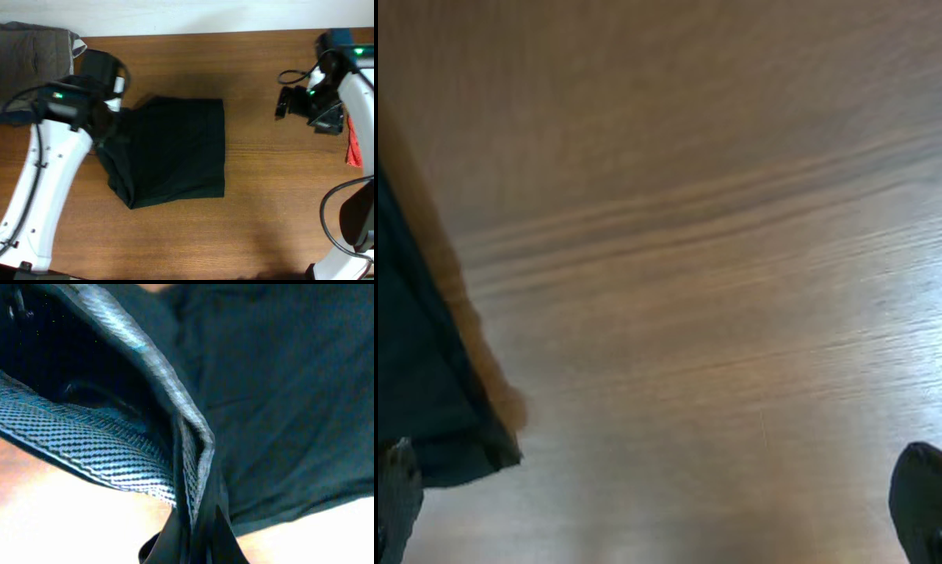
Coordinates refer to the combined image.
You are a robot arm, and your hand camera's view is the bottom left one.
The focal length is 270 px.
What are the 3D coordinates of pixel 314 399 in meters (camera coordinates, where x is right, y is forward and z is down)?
(0.145, 0.300, -0.028)

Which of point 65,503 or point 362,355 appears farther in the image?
point 65,503

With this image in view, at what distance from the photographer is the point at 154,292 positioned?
299mm

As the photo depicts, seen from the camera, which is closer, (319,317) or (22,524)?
(319,317)

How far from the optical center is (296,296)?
29.0cm

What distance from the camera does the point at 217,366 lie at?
0.305 m

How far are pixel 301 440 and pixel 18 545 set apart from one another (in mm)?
382

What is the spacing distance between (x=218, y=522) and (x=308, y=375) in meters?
0.269

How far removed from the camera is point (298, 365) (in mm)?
300

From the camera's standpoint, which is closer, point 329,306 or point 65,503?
point 329,306

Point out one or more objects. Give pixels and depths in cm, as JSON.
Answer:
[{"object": "shorts", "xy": [316, 381], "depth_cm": 29.9}]

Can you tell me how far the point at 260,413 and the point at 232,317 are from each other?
11.1 centimetres

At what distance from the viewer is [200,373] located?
303mm

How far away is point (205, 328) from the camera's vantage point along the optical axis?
11.83 inches

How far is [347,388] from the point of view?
29.5cm

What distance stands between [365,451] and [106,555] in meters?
0.338

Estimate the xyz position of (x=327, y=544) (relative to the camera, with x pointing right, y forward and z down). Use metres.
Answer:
(0.170, 0.319, 0.146)

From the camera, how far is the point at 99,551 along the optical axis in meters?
0.352
